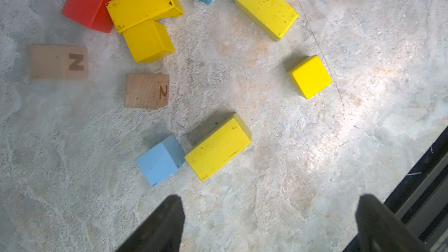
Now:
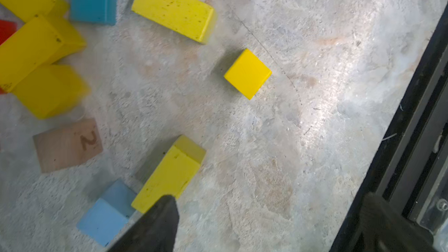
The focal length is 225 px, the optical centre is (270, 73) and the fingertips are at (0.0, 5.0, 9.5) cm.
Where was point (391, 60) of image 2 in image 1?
[432, 104]
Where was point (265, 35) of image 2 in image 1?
[328, 49]
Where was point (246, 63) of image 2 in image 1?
[312, 68]
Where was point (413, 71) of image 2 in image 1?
out of view
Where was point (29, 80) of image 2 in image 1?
[137, 28]
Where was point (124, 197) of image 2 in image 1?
[176, 150]
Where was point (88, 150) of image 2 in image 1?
[161, 99]
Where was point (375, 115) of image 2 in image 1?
[406, 149]
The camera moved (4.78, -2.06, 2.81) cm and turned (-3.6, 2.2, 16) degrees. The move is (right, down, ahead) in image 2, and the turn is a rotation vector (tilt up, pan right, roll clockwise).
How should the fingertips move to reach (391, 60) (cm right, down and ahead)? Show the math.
Same point in image 1: (432, 104)
Lens distortion: small
With the camera's turn undone = (432, 104) rotated by (3.6, -2.2, -16) degrees = (420, 46)
Shift in x = 420 - 391 = 29 px
Pixels from centre = 420 - 270 = 150 px
Depth = (focal length × move right - pixels from centre × move ahead) / shift = (225 × 4.78 - 150 × 2.81) / 29 = (1075.5 - 421.5) / 29 = 654 / 29 = 22.6 cm
Right of the camera = (x - centre x) × depth / focal length = (391 - 270) × 22.6 / 225 = 12.2 cm
Down from the camera = (y - centre y) × depth / focal length = (60 - 73) × 22.6 / 225 = -1.3 cm
From the fingertips = (right, down, depth) - fingertips = (12.2, -1.3, 22.6) - (0.0, 5.0, 9.5) = (12.2, -6.3, 13.1) cm
Would closing now pinch that exact spot? no
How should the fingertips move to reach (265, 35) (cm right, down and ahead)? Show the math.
Same point in image 1: (328, 49)
Lens distortion: small
With the camera's turn undone = (328, 49) rotated by (3.6, -2.2, -16) degrees = (309, 21)
Shift in x = 309 - 265 = 44 px
Pixels from centre = 309 - 270 = 39 px
Depth = (focal length × move right - pixels from centre × move ahead) / shift = (225 × 4.78 - 39 × 2.81) / 44 = (1075.5 - 109.59) / 44 = 965.91 / 44 = 22.0 cm
Right of the camera ≈ -0.5 cm
Down from the camera ≈ -3.5 cm
From the fingertips = (right, down, depth) - fingertips = (-0.5, -3.5, 22.0) - (0.0, 5.0, 9.5) = (-0.5, -8.5, 12.5) cm
Would closing now pinch that exact spot? no
